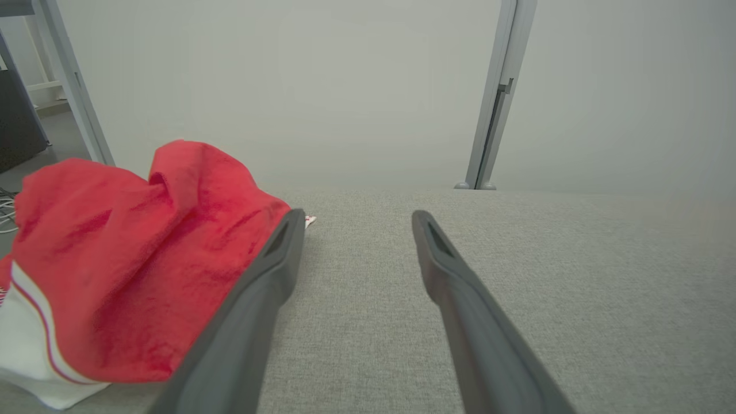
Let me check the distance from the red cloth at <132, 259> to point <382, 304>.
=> 17.5 centimeters
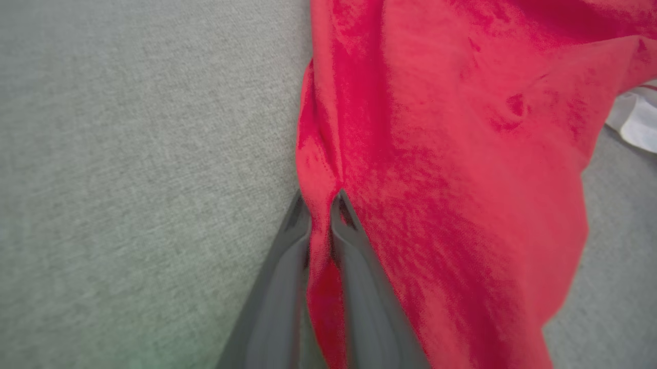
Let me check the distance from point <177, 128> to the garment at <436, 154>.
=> 10.6 centimeters
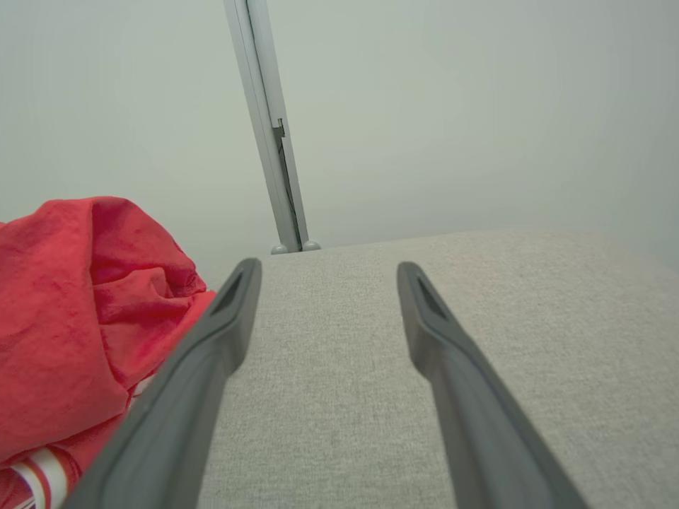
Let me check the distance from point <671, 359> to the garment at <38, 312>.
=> 38.2 centimeters
